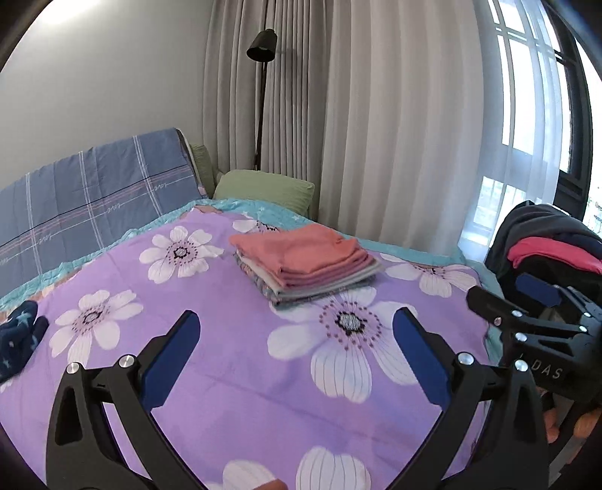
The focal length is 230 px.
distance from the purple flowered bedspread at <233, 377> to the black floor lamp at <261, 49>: 44.3 inches
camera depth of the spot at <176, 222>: 28.6 inches
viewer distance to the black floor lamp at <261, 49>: 28.9 inches
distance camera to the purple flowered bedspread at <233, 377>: 9.6 inches
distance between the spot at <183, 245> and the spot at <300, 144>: 27.5 inches
